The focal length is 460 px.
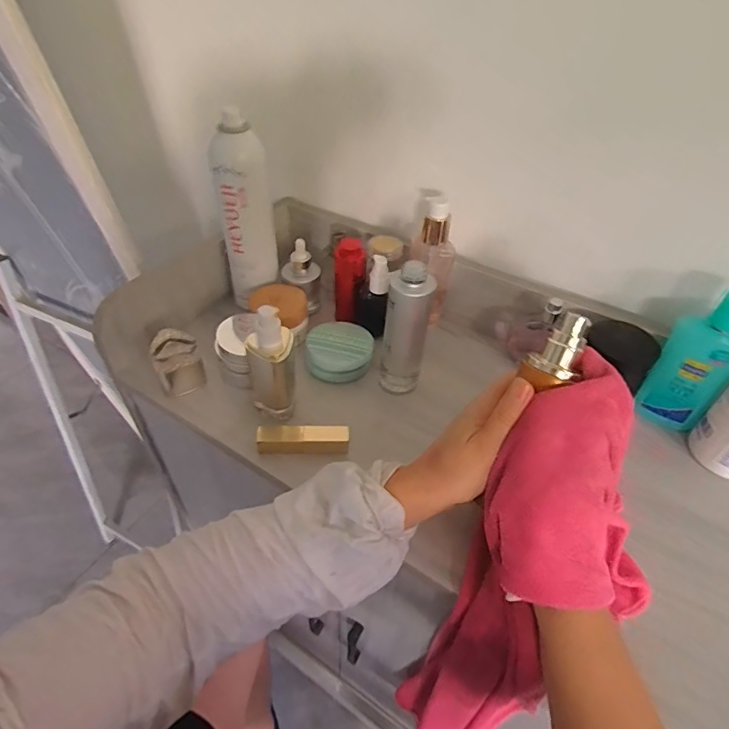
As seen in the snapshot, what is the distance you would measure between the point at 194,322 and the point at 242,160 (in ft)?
0.68

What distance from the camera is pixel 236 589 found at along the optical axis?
320 millimetres

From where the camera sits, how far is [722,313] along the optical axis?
39.1 cm

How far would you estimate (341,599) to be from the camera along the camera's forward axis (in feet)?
1.10

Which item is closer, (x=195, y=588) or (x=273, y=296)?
(x=195, y=588)

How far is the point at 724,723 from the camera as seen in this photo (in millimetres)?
308

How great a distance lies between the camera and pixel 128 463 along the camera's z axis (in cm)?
144.7

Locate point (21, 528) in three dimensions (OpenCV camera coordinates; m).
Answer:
(-0.921, 0.440, 1.225)

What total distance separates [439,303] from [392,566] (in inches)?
12.15

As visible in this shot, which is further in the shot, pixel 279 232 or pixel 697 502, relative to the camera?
pixel 279 232

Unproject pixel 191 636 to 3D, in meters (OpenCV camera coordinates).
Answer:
(-0.117, 0.185, 0.309)

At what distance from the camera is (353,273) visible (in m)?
0.53

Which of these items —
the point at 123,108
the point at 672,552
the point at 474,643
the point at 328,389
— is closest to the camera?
the point at 474,643

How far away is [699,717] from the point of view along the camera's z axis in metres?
0.31

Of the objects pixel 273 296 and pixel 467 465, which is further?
pixel 273 296

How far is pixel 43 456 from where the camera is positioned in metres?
1.41

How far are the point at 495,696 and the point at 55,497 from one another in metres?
1.28

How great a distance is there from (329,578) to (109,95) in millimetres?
1217

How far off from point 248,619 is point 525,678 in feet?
0.67

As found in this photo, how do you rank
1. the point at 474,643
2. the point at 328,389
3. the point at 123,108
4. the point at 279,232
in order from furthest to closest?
the point at 123,108
the point at 279,232
the point at 328,389
the point at 474,643

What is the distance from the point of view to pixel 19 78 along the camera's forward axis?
0.42 meters

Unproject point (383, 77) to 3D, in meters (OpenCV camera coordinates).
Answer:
(0.021, -0.323, 0.514)

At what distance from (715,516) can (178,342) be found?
53.5 centimetres
